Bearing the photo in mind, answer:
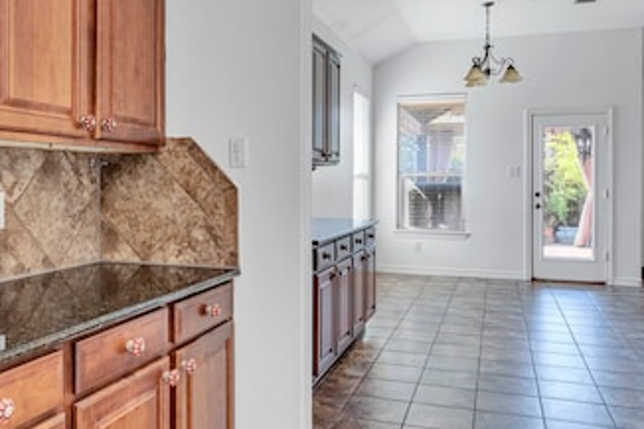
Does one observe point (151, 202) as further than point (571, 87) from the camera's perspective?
No

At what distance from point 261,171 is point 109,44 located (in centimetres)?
71

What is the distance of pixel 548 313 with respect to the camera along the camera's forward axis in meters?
5.87

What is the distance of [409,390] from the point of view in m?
3.74

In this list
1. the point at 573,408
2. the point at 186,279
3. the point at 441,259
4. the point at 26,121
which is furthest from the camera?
the point at 441,259

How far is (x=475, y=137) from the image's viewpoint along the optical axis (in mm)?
7640

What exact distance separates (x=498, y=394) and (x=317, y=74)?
241 centimetres

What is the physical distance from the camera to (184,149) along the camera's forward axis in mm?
2383

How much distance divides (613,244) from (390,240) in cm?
251

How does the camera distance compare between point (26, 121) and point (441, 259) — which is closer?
point (26, 121)

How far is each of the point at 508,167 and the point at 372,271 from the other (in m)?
3.25

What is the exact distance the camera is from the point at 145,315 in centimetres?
177

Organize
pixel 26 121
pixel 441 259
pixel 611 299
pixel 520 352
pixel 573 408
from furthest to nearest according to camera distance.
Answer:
pixel 441 259 → pixel 611 299 → pixel 520 352 → pixel 573 408 → pixel 26 121

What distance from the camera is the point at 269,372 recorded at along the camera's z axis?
235 centimetres

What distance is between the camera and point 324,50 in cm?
457

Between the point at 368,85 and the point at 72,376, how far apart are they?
6.62 m

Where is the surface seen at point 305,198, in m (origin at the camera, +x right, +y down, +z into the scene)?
(-0.07, -0.06, 2.33)

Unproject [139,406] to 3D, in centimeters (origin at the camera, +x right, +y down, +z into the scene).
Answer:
(-53, 55, 175)

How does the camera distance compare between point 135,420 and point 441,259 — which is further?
point 441,259

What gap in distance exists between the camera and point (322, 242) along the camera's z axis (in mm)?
3631

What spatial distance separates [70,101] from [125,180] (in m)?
0.67

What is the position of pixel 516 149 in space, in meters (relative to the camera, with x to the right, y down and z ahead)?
(2.28, -0.79, 7.51)

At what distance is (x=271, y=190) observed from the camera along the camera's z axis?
2.31m
